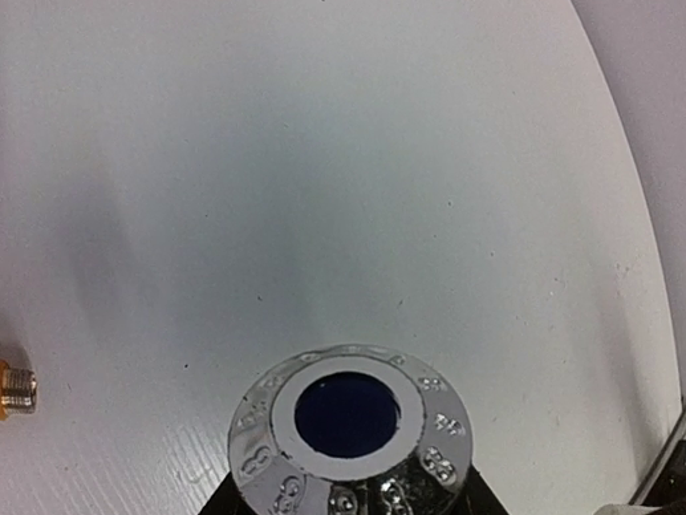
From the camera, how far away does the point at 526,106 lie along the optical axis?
16.17 inches

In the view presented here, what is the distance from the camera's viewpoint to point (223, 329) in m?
0.232

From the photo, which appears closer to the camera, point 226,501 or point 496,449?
point 226,501

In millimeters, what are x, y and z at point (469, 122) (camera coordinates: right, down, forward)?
(106, -113, 358)

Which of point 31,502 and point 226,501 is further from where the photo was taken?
point 31,502

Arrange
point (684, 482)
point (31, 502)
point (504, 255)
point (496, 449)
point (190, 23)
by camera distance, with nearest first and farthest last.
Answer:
point (31, 502), point (190, 23), point (496, 449), point (504, 255), point (684, 482)

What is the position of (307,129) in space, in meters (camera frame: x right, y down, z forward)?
(-0.023, -0.080, 0.276)

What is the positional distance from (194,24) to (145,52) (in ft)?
0.126

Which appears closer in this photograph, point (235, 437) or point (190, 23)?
point (235, 437)

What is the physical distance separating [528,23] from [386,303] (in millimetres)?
395

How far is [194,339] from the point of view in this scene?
0.731 ft

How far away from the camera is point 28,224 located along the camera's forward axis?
0.609 feet

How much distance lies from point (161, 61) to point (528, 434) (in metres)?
0.392

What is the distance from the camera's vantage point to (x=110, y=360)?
19.9 cm

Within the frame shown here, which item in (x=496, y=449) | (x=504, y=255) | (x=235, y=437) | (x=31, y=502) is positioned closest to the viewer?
(x=235, y=437)

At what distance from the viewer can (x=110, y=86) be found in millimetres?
214

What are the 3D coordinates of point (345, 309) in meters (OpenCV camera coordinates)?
(0.002, 0.032, 0.271)

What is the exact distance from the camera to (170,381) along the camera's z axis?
0.698 feet

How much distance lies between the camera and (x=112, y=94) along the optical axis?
21.4 centimetres

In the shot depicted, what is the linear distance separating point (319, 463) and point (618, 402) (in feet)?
1.683

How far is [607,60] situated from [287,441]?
27.93 inches

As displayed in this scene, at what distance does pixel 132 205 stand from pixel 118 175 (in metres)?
0.017

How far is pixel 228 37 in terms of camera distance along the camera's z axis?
10.06 inches
